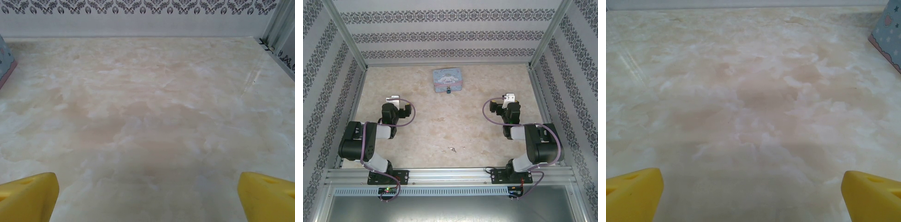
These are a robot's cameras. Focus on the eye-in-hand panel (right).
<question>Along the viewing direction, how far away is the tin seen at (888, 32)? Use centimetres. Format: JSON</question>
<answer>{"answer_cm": 24.4}</answer>
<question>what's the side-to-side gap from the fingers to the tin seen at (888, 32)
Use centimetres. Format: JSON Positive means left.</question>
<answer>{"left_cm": -18.6}</answer>
